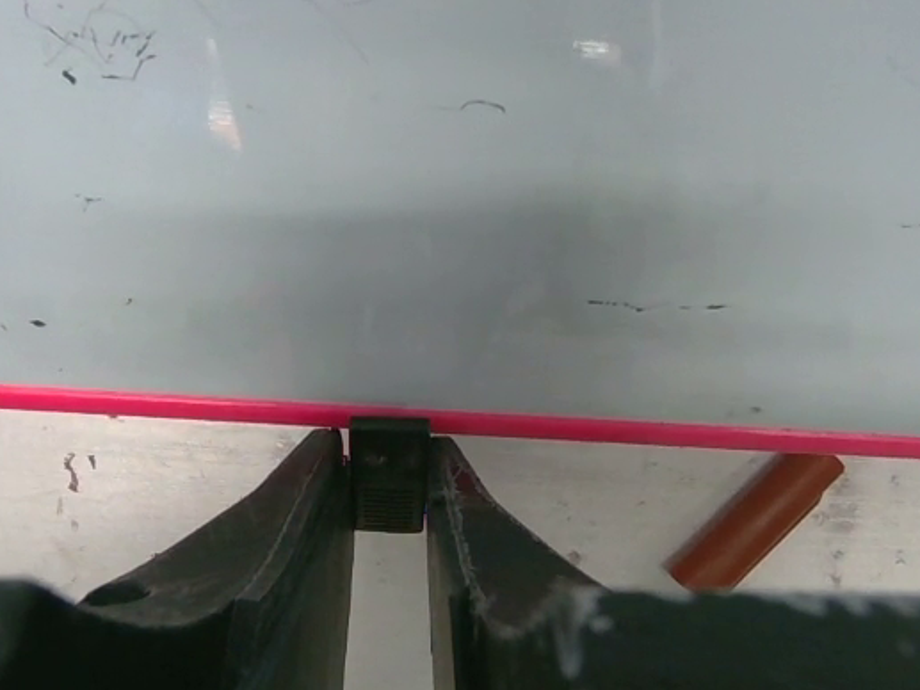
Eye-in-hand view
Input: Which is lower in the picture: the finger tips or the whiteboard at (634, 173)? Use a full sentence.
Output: In the picture, the finger tips appear lower than the whiteboard at (634, 173).
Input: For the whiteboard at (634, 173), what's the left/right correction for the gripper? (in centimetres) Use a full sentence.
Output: In the left-right direction, the whiteboard is displaced from the claw by 5.0 cm right.
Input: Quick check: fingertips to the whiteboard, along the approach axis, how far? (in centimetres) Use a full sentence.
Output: The forward offset of the whiteboard from the gripper's fingertips along the gripper's pointing direction is 4.8 cm.
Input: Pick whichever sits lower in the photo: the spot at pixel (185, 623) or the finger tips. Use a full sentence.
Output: In the photo, the spot at pixel (185, 623) appears lower than the finger tips.
